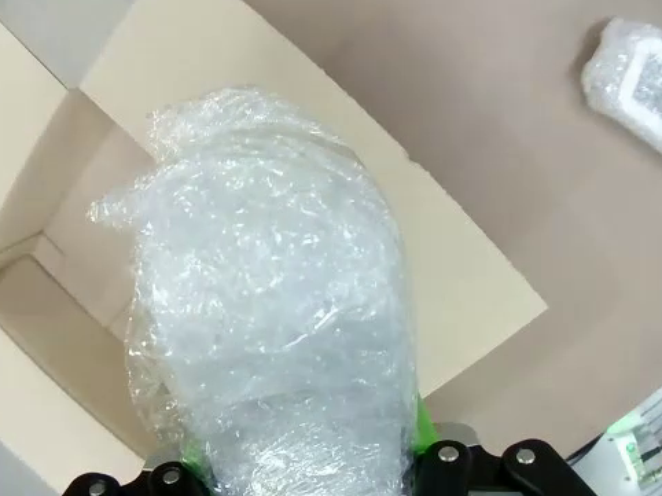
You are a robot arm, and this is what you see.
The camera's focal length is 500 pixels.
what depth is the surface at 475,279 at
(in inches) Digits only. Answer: 12.6
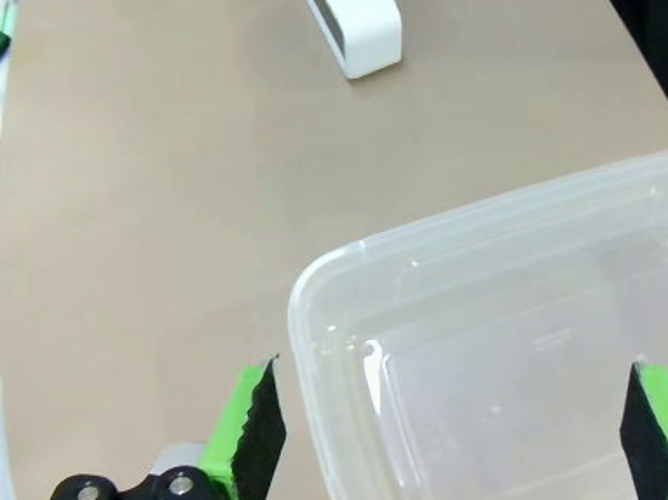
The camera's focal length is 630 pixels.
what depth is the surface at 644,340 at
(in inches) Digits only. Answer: 16.1
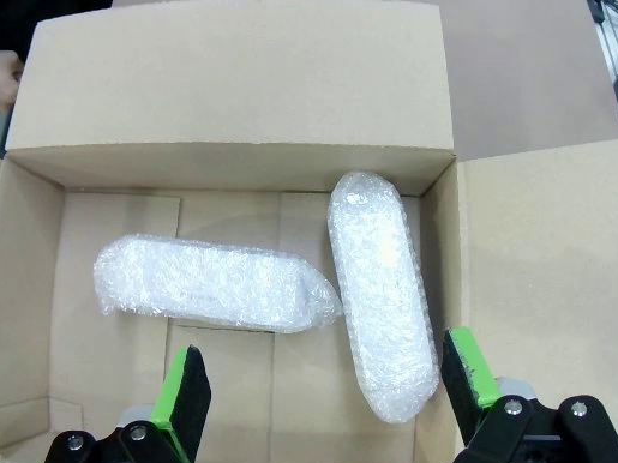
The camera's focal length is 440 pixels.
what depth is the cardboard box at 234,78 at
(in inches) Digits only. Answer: 11.2
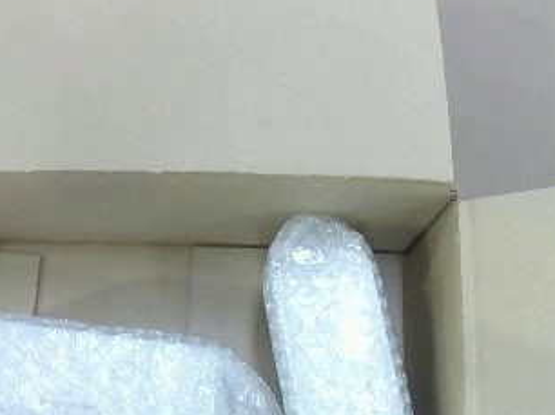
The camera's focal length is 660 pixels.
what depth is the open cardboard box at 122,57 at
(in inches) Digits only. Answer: 11.7
